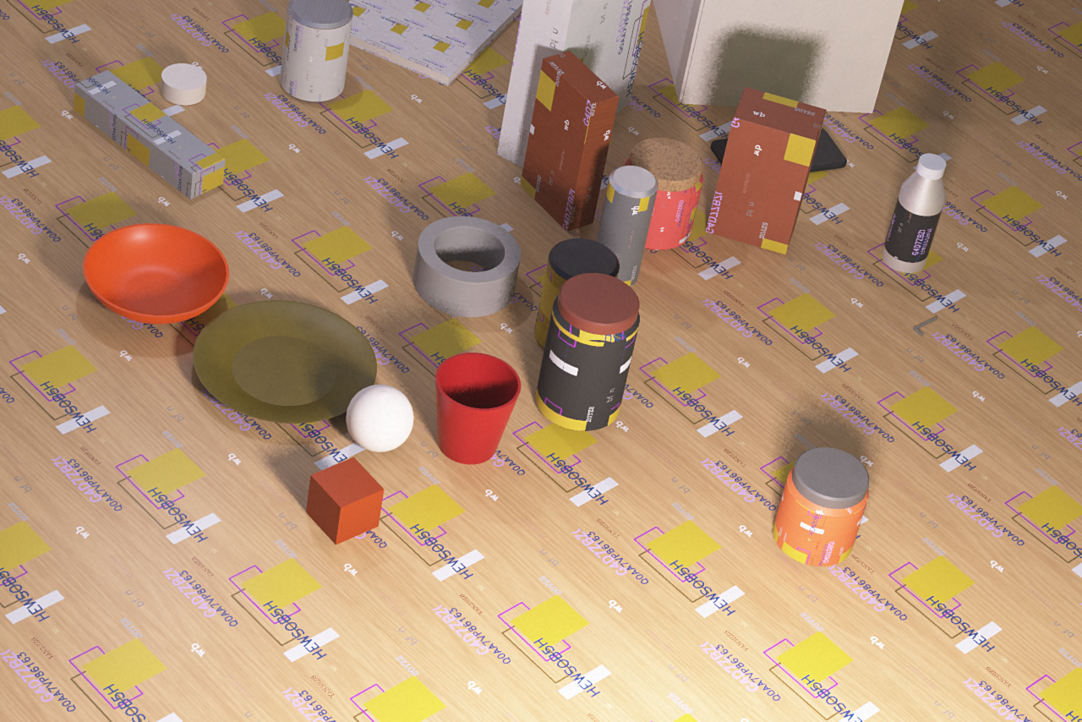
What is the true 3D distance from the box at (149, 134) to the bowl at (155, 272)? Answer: ~0.20 m
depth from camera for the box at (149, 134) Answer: ~3.01 m
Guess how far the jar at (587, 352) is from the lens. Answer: ~2.73 m
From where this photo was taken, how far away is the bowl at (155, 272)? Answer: ~2.89 m
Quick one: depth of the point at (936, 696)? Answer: ~2.61 m
